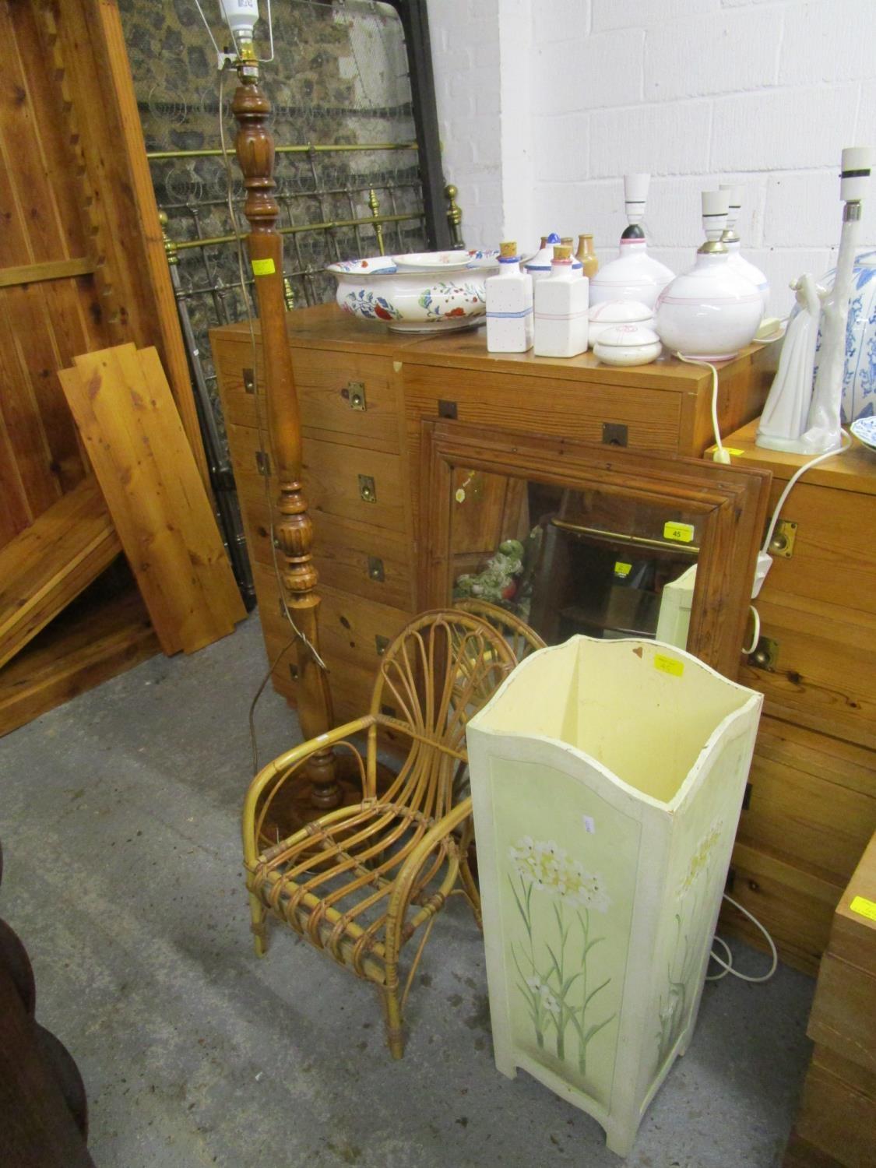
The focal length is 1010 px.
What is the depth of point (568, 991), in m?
1.444
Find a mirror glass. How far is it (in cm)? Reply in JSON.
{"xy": [574, 557], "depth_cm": 178.1}
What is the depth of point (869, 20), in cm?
200.2
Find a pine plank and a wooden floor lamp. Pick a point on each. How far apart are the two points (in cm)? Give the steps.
Pine plank: pixel (154, 494), depth ≈ 266.3 cm
Wooden floor lamp: pixel (284, 445), depth ≈ 180.3 cm
Difference in the image plane ≈ 47.1 cm
Depth difference = 266.3 - 180.3 = 86.0 cm
Distance = √(difference in the image plane² + depth difference²) = √(47.1² + 86.0²) = 98.1 cm
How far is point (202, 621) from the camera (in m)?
2.836
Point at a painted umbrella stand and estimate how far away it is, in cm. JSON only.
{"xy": [605, 861], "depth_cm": 130.6}
